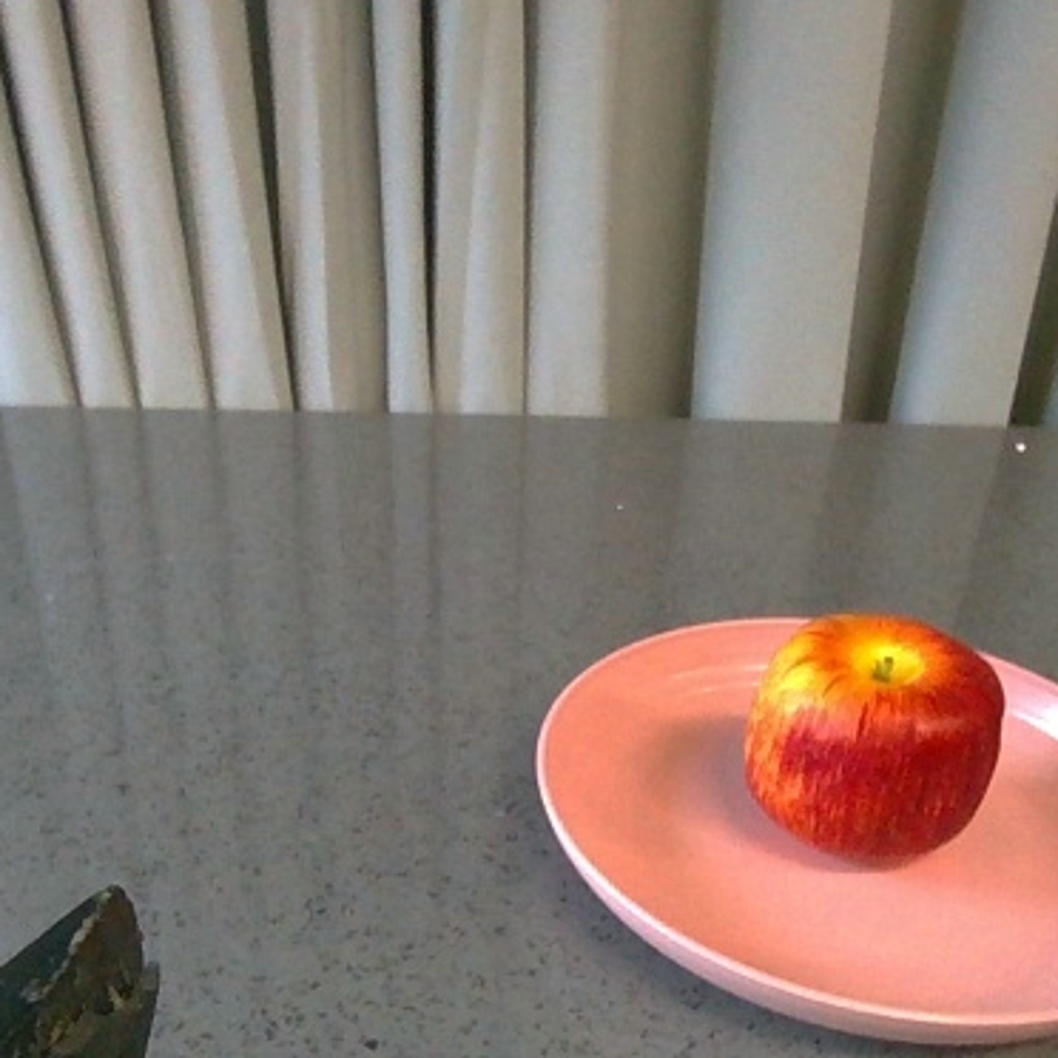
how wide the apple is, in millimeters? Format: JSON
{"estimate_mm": 68}
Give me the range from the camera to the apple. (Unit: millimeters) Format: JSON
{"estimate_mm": 301}
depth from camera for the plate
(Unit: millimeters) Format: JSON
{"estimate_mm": 310}
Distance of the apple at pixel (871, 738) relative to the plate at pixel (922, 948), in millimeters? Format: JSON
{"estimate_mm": 61}
